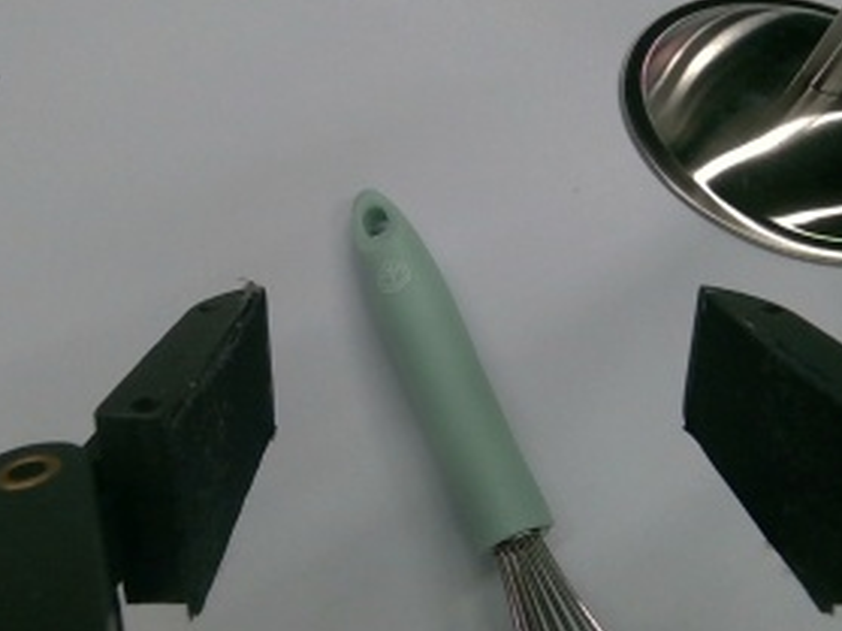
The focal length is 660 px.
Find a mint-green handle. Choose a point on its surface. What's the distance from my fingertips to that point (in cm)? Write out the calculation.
Where the fingertips would meet: at (466, 336), depth: about 11.4 cm
Mint-green handle: at (411, 303), depth: about 19.6 cm
Forward = object depth - fingertip depth = 19.6 - 11.4 = 8.2 cm
Right of the fingertips: about -0.9 cm
Down from the fingertips: about -0.4 cm
Total distance = sqrt(forward^2 + right^2 + down^2) = sqrt(8.2^2 + (-0.9)^2 + (-0.4)^2) = 8.3 cm
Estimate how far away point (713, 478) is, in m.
0.198
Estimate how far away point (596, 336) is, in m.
0.220
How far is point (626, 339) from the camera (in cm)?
21.9
